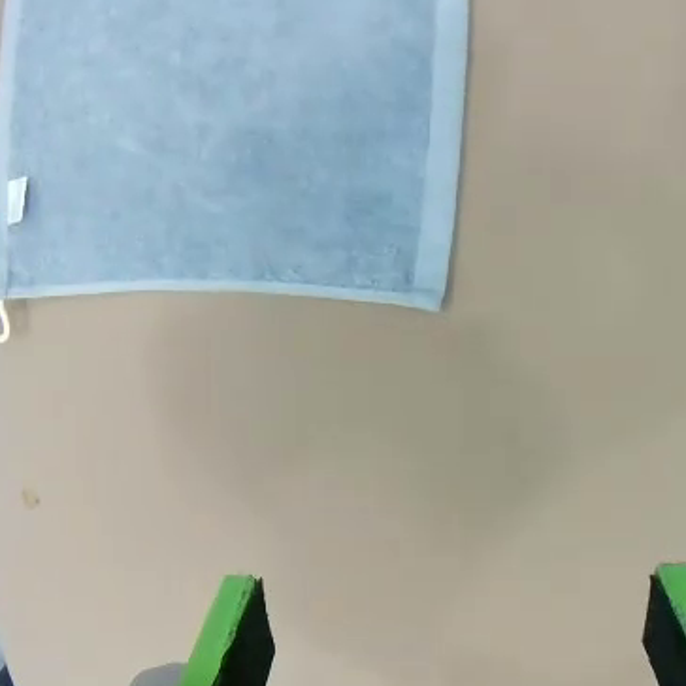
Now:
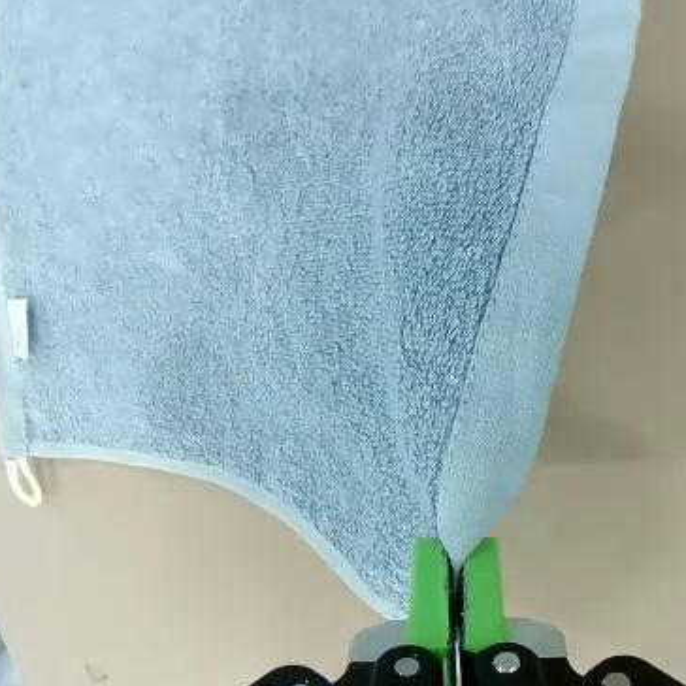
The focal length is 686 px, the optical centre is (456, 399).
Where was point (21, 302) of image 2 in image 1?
[21, 180]
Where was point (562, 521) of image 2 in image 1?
[379, 323]
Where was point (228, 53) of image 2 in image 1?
[185, 9]
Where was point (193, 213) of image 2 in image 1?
[150, 113]
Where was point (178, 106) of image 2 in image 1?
[148, 43]
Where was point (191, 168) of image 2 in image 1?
[153, 83]
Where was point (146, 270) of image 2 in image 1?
[114, 153]
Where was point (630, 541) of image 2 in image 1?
[428, 340]
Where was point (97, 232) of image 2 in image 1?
[83, 128]
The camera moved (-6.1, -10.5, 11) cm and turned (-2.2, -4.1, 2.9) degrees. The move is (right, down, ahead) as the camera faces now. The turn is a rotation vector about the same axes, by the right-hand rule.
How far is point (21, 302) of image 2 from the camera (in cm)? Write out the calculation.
Same point in image 1: (21, 180)
Lens distortion: too large to triangulate
Depth by eye ≈ 30.7 cm
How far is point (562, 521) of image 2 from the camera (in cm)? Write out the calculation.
Same point in image 1: (379, 323)
Lens distortion: small
Without the rotation = (379, 323) rotated by (2.2, 4.1, -2.9) degrees = (424, 299)
Parallax in y = 299 − 521 = -222 px
Pixels from centre = 299 − 399 = -100 px
Depth = (focal length × move down − pixels from centre × move ahead) ÷ parallax = (686 × (-10.5) − (-100) × 11) ÷ (-222) = (-7203 − (-1100)) ÷ (-222) = -6103 ÷ (-222) = 27.5 cm
